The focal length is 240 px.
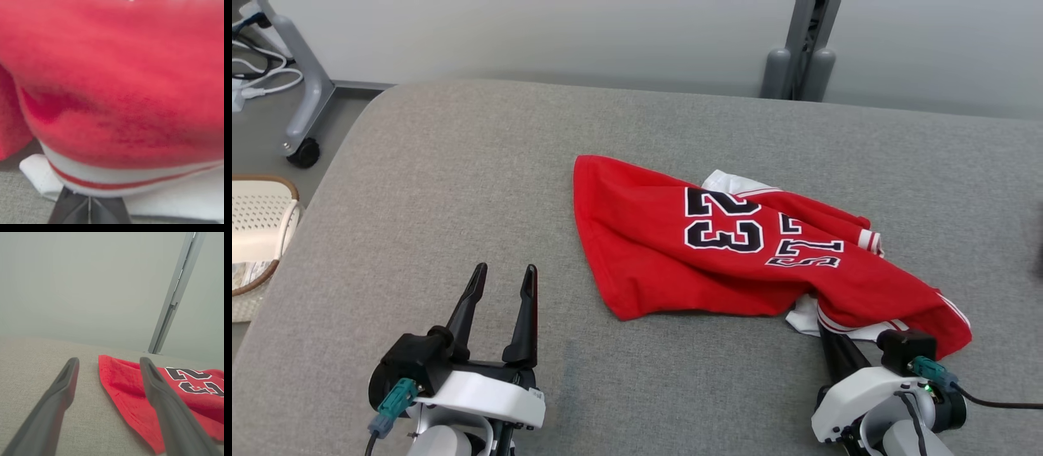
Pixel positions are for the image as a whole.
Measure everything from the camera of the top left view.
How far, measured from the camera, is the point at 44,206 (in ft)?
0.354

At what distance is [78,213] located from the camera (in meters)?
0.070

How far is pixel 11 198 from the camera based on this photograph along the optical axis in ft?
0.370

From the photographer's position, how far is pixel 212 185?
92 millimetres

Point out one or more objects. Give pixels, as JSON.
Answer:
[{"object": "jersey", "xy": [163, 68]}]
